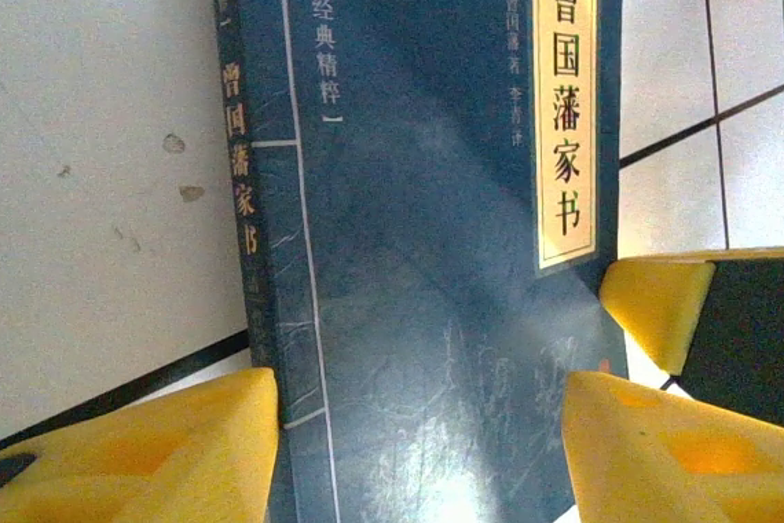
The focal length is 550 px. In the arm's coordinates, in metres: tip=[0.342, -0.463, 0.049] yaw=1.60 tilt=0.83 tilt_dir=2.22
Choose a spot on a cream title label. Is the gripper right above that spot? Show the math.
Cream title label: pixel (564, 99)
Going straight down, the gripper lands at: (345, 365)
Gap right in the picture ≈ 0.075 m
Gap up in the picture ≈ 0.062 m
Picture right, in the arm's axes = (cos(yaw), sin(yaw)) = (cos(1.60), sin(1.60)) = (-0.029, 1.000)
Picture up, in the arm's axes = (-sin(yaw), cos(yaw)) = (-1.000, -0.029)
Move = gap right * picture right + gap up * picture up = 0.075 * (-0.029, 1.000) + 0.062 * (-1.000, -0.029) = (-0.064, 0.073) m
New position = tip + move = (0.342, -0.463) + (-0.064, 0.073) = (0.278, -0.390) m
Length of the move = sqrt((-0.064)^2 + 0.073^2) = 0.097 m
Lined up (within 0.02 m)? 0.097 >= 0.02, so no
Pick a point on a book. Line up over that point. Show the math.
Book: pixel (414, 169)
Going straight down, the gripper lands at: (345, 365)
Gap right in the picture ≈ 0.017 m
Gap up in the picture ≈ 0.040 m
Picture right, in the arm's axes = (cos(yaw), sin(yaw)) = (cos(1.60), sin(1.60)) = (-0.029, 1.000)
Picture up, in the arm's axes = (-sin(yaw), cos(yaw)) = (-1.000, -0.029)
Move = gap right * picture right + gap up * picture up = 0.017 * (-0.029, 1.000) + 0.040 * (-1.000, -0.029) = (-0.040, 0.016) m
New position = tip + move = (0.342, -0.463) + (-0.040, 0.016) = (0.302, -0.447) m
Length of the move = sqrt((-0.040)^2 + 0.016^2) = 0.043 m
Lined up before the move (within 0.02 m)? 0.043 >= 0.02, so no
